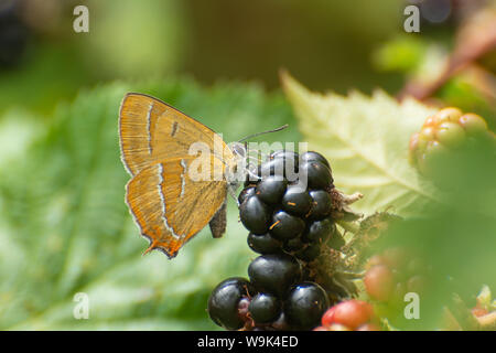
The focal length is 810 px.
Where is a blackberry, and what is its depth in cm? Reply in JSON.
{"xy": [287, 243], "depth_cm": 11.6}
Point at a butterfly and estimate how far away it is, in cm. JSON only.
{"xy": [172, 172], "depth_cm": 12.9}
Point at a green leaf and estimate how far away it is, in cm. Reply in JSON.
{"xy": [366, 146], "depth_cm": 14.5}
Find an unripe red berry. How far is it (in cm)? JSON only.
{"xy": [352, 313], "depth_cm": 10.9}
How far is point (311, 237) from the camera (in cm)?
11.6
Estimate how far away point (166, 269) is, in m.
0.17
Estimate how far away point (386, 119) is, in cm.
14.6
